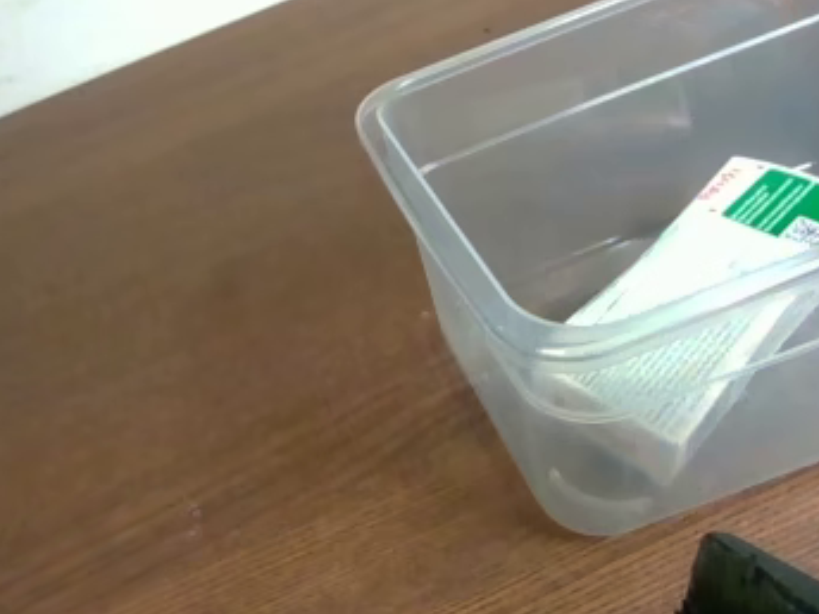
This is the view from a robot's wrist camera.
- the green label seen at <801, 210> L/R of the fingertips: right
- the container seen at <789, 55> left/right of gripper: right
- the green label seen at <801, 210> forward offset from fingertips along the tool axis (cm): 17.4
